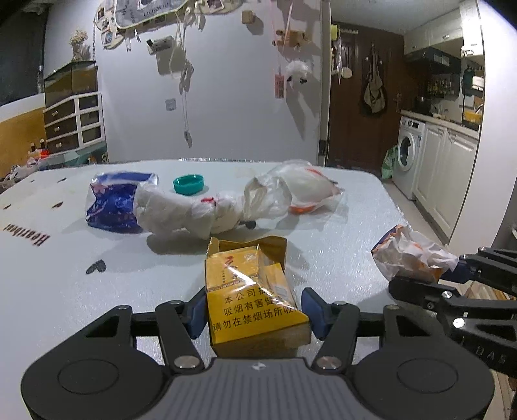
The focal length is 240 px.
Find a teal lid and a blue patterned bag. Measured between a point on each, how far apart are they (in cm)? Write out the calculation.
Teal lid: at (188, 184), depth ≈ 35.7 cm
Blue patterned bag: at (116, 200), depth ≈ 27.7 cm
Difference across the image ≈ 8.5 cm
Depth difference = 35.7 - 27.7 = 8.0 cm
Distance = √(difference across the image² + depth difference²) = √(8.5² + 8.0²) = 11.7 cm
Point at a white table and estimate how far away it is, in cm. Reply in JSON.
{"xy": [65, 284], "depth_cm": 18.8}
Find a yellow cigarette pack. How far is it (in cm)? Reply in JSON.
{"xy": [252, 297], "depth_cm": 12.1}
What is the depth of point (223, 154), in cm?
104.0
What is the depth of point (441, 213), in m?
1.524
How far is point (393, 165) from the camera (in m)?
2.532
